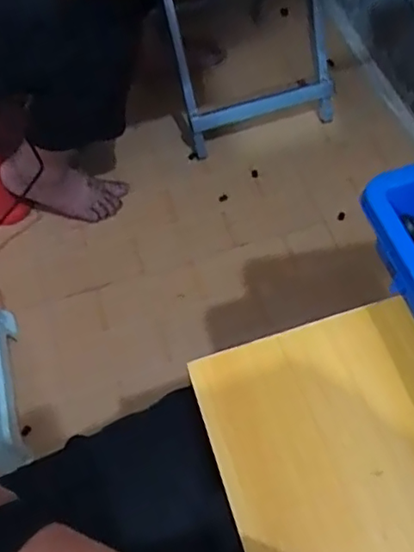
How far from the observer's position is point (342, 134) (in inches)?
46.06

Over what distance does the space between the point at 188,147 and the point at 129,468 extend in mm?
822

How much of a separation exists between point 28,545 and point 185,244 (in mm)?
805

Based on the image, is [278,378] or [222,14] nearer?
[278,378]

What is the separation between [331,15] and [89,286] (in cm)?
89.0

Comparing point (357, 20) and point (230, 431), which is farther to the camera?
point (357, 20)

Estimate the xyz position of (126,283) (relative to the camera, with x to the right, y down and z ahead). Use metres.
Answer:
(-0.140, 0.012, 1.019)

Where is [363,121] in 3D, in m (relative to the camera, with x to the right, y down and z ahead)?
(0.322, -0.317, 1.173)

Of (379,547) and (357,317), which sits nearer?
(379,547)

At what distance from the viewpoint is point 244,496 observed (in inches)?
14.10

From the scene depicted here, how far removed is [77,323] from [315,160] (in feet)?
1.789

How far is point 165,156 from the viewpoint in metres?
1.121

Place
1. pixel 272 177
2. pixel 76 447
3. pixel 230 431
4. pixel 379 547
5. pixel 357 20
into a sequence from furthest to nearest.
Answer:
1. pixel 357 20
2. pixel 272 177
3. pixel 76 447
4. pixel 230 431
5. pixel 379 547

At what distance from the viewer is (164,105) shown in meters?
1.197

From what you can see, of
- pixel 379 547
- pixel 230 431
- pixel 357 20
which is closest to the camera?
pixel 379 547

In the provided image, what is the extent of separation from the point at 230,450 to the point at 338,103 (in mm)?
1003

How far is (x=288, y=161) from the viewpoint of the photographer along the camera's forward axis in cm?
113.1

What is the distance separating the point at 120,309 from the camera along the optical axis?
3.298 feet

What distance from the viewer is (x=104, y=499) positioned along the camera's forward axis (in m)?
0.409

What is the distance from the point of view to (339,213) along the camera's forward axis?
107.8 cm

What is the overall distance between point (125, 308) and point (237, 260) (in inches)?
8.32

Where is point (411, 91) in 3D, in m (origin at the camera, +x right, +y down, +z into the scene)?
(0.426, -0.383, 1.182)

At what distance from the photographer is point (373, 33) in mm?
1245
